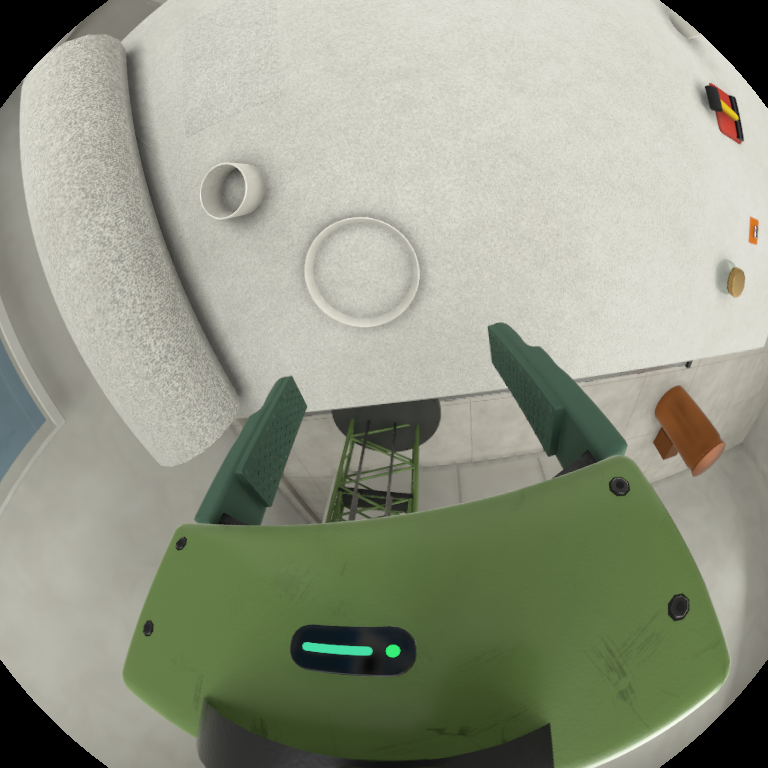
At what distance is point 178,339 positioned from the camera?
0.40 meters

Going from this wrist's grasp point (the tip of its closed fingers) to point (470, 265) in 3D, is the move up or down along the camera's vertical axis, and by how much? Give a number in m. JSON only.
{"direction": "up", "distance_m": 0.175}

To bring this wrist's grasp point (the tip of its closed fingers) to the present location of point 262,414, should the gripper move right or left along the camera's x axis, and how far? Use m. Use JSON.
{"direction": "left", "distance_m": 0.058}

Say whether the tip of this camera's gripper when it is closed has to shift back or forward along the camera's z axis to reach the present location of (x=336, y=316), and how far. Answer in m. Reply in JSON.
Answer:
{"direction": "forward", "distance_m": 0.316}

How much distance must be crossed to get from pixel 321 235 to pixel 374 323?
0.17m

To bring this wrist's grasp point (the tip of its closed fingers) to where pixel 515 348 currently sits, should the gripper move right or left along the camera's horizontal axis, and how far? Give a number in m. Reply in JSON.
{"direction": "right", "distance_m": 0.050}

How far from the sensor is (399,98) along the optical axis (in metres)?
0.25

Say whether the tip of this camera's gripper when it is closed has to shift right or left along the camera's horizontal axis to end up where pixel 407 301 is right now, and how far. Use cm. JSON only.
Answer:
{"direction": "right", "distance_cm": 3.4}

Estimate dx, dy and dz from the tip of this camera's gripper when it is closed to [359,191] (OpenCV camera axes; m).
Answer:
(-0.039, -0.271, 0.201)

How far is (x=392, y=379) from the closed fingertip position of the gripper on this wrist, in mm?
397

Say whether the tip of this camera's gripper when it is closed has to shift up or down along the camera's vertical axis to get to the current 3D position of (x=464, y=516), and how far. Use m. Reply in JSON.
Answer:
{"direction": "down", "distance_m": 0.030}

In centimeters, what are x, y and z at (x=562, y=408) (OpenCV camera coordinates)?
(5.3, 0.7, 7.3)

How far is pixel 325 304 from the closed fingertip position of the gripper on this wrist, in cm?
35.0

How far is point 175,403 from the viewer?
0.41 m

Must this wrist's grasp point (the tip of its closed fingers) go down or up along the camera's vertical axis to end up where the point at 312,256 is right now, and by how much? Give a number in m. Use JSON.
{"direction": "up", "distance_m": 0.193}

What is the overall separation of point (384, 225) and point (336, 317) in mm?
171

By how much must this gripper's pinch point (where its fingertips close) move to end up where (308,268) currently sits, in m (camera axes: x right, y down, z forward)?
(-0.123, -0.175, 0.270)

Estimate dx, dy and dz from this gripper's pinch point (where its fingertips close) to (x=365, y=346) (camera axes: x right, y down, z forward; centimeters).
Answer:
(-3.7, -5.9, 35.9)

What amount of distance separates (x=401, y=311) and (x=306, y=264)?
6.64 inches

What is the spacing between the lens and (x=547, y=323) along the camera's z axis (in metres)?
0.44
